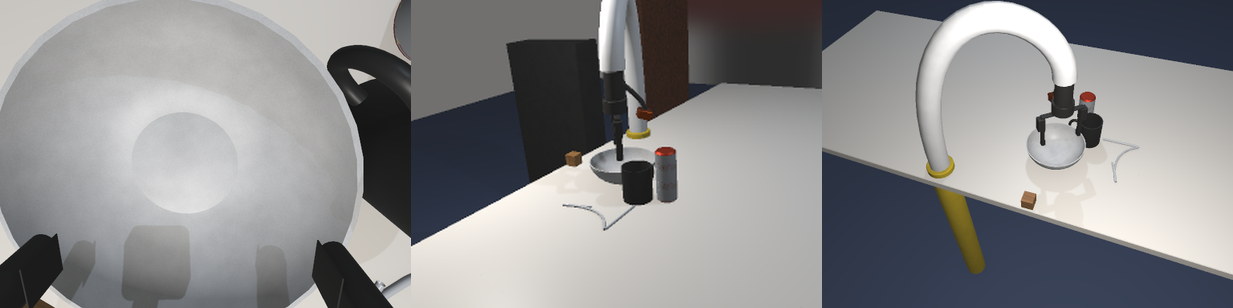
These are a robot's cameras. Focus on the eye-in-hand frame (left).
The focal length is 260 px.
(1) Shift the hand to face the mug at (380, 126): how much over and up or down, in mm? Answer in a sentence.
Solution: Move 90 millimetres to the right and 52 millimetres up.
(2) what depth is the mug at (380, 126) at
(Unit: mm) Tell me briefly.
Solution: Somewhere near 121 millimetres.
